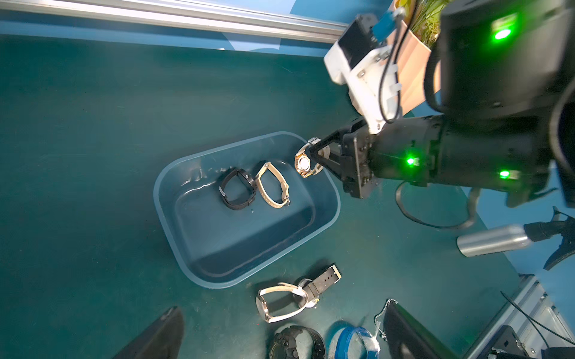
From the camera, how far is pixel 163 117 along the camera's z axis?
32.8cm

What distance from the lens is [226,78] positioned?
1.317 feet

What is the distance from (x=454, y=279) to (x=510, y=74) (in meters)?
0.464

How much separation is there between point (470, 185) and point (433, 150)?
34mm

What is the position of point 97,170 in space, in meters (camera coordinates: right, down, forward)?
(-0.251, -0.024, 0.269)

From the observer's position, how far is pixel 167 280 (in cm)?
25.3

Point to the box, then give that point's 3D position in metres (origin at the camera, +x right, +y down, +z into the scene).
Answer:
(187, 236), at (-0.134, 0.060, 0.275)

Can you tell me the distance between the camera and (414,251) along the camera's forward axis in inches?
16.26

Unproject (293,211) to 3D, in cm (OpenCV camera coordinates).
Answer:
(1.6, 3.6, 34.9)

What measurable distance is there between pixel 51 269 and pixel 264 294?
24.6cm

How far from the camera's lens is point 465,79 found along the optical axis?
0.118 metres

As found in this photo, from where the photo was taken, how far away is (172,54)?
1.239 ft

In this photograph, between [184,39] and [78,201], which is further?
[184,39]

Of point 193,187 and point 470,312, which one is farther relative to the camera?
point 470,312

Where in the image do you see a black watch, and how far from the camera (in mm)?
[238,189], 324 mm

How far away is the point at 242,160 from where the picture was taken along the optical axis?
12.64 inches

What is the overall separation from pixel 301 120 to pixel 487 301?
0.544m

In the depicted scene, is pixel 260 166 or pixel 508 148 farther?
pixel 260 166

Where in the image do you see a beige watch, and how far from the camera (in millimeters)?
(273,186), 350 millimeters

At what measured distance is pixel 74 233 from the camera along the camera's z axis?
238mm
